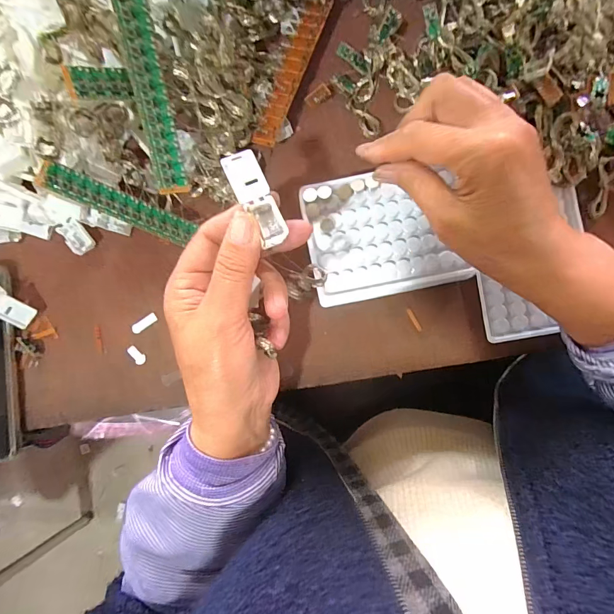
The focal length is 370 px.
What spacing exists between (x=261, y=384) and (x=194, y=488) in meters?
0.079

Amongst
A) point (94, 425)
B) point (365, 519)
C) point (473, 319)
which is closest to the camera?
point (365, 519)

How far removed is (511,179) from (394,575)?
0.237 meters

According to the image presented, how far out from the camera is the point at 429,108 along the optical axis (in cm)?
23.3

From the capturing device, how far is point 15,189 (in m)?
0.301

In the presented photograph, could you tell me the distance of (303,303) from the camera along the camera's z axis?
0.316 m

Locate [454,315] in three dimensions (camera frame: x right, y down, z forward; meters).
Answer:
(0.128, 0.008, 0.312)

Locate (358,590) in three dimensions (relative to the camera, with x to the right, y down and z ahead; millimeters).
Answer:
(29, 159, 196)

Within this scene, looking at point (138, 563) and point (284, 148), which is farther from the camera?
point (284, 148)

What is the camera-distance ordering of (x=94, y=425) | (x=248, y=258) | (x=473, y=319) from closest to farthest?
1. (x=248, y=258)
2. (x=473, y=319)
3. (x=94, y=425)

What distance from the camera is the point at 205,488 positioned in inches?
9.07

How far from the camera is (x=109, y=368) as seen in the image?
328 millimetres

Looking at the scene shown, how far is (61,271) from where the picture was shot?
33.8 centimetres

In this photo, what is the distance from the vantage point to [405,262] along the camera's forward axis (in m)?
0.294

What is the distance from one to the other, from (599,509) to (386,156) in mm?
246

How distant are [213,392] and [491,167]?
0.198 metres

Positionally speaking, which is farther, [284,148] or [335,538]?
[284,148]

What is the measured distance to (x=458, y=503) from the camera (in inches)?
10.36

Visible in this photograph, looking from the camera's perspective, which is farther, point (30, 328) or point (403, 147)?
point (30, 328)

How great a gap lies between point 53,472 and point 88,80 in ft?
4.014

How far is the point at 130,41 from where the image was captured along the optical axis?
0.258 metres

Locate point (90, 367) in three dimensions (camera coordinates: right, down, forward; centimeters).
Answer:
(-19.0, 5.4, 32.8)

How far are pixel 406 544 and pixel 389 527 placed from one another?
0.016 metres
